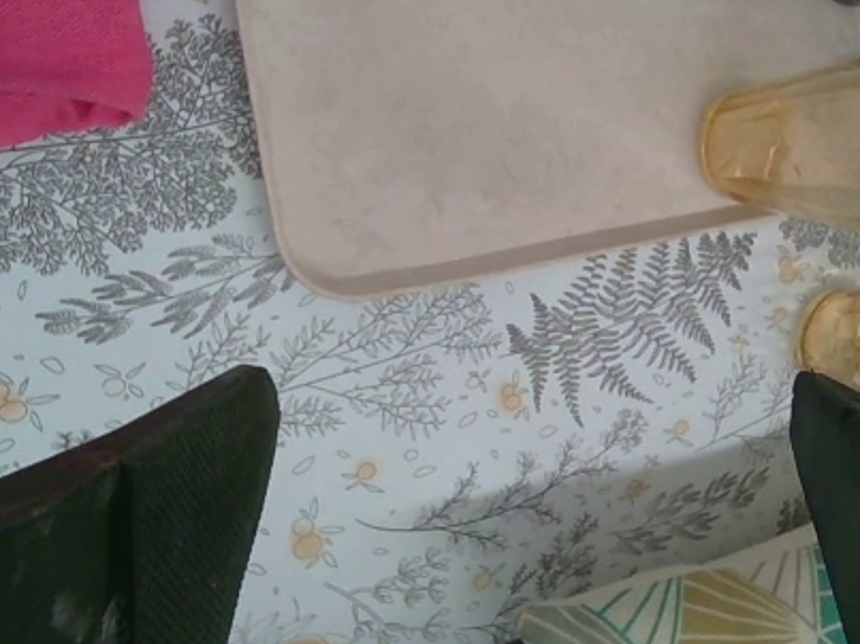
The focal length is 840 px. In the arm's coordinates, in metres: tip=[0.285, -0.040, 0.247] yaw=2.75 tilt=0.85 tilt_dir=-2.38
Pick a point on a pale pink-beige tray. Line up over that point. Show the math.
Pale pink-beige tray: at (491, 39)
Going straight down, the gripper lands at: (308, 270)
Error right in the image: about 0.087 m
Error up in the image: about 0.104 m
Image right, in the arm's axes = (cos(yaw), sin(yaw)) = (cos(2.75), sin(2.75)) = (-0.924, 0.382)
Image up, in the arm's axes = (-sin(yaw), cos(yaw)) = (-0.382, -0.924)
Move = error right * image right + error up * image up = 0.087 * (-0.924, 0.382) + 0.104 * (-0.382, -0.924) = (-0.120, -0.063) m
Goal = tip + move = (0.285, -0.040) + (-0.120, -0.063) = (0.165, -0.103) m
Distance to move = sqrt((-0.120)^2 + (-0.063)^2) = 0.136 m
Lined up before moving (within 0.02 m)? 0.136 >= 0.02, so no
